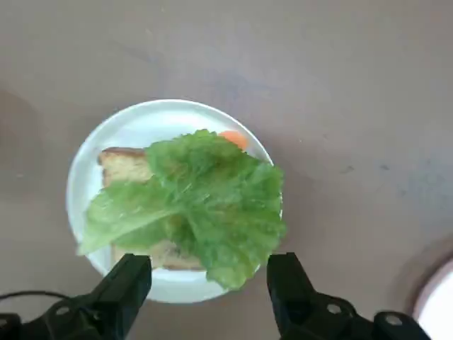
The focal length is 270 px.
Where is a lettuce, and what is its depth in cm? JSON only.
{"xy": [211, 200], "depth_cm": 20.7}
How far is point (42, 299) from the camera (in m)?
0.28
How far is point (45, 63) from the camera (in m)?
0.23
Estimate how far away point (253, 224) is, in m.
0.21
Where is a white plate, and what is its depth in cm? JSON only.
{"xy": [145, 123], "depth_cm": 23.1}
